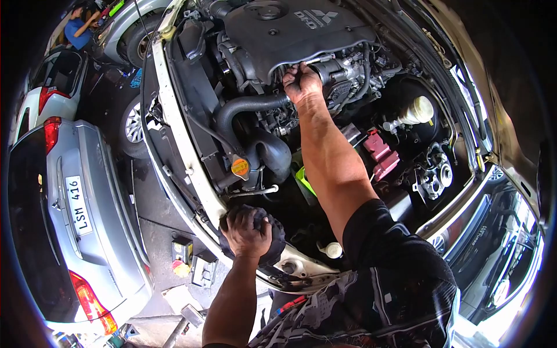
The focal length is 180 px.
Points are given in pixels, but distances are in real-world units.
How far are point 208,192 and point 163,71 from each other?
507 mm

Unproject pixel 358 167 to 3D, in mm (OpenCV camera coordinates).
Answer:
(139, -26, 290)

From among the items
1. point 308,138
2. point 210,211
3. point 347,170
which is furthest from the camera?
point 210,211

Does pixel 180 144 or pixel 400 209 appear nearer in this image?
pixel 400 209

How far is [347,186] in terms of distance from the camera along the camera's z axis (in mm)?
275

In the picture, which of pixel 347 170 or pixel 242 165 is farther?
pixel 242 165

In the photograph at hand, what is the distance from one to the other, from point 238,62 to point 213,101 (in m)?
0.143

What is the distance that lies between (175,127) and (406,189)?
2.366 ft

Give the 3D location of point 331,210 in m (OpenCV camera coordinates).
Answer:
(0.087, 0.048, 0.288)

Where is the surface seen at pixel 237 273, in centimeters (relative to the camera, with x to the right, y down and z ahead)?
(-9.2, 20.3, 35.2)

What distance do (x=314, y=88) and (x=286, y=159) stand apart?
0.223 meters

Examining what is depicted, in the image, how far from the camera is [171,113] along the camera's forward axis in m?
0.468

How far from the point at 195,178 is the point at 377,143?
500 mm

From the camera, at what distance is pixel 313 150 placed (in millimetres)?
323

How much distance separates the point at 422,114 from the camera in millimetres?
364

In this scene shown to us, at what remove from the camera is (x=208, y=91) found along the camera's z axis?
0.459 metres

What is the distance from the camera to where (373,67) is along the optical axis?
0.412 m

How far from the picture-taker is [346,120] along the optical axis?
90.3cm

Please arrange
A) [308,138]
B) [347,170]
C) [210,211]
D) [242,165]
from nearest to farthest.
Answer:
[347,170] < [308,138] < [242,165] < [210,211]

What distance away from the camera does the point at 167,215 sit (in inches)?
63.10

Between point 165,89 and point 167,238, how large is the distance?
1.668 metres

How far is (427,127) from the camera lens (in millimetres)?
447

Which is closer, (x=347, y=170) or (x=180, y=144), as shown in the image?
(x=347, y=170)
